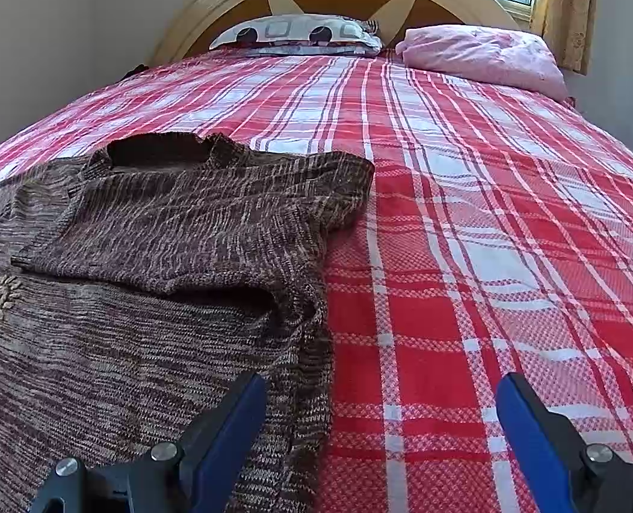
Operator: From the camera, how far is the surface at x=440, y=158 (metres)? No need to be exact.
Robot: Approximately 0.36 m
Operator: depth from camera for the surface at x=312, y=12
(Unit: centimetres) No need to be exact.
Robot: Approximately 137 cm
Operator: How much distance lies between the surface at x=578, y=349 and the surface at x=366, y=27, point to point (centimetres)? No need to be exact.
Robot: Approximately 142 cm
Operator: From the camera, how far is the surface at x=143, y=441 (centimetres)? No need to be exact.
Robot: Approximately 11 cm
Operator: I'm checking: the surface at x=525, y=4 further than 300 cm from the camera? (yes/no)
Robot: No
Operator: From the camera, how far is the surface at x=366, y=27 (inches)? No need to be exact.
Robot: Approximately 48 in
